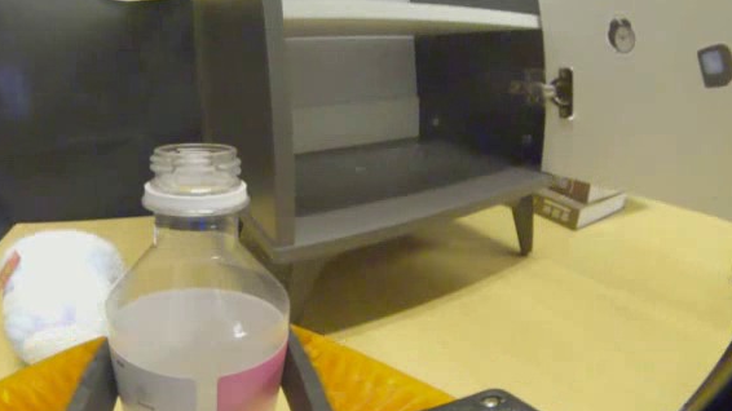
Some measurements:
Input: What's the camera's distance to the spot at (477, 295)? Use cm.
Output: 49.1cm
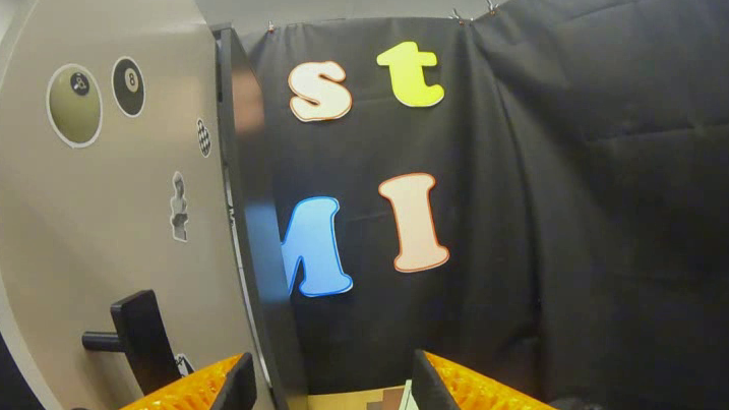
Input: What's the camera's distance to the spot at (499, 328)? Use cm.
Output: 85.9cm
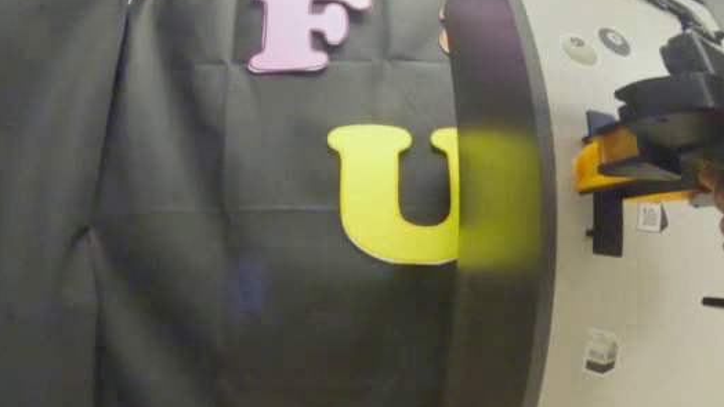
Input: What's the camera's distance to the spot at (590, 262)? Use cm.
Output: 38.3cm
